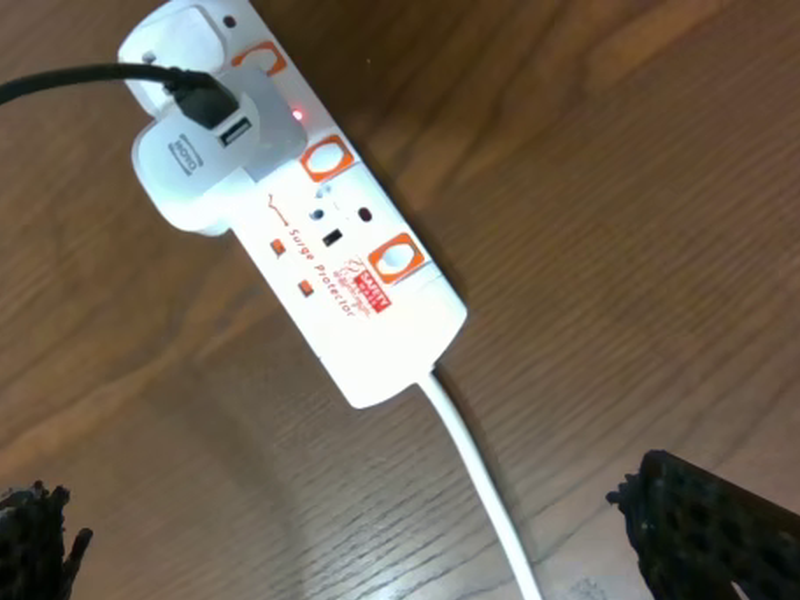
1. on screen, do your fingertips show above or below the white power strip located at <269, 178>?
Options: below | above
below
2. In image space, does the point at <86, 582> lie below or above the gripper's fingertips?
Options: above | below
below
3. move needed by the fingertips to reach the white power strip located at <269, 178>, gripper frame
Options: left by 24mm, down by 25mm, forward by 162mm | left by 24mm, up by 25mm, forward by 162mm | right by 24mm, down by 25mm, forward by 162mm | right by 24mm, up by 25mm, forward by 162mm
left by 24mm, up by 25mm, forward by 162mm
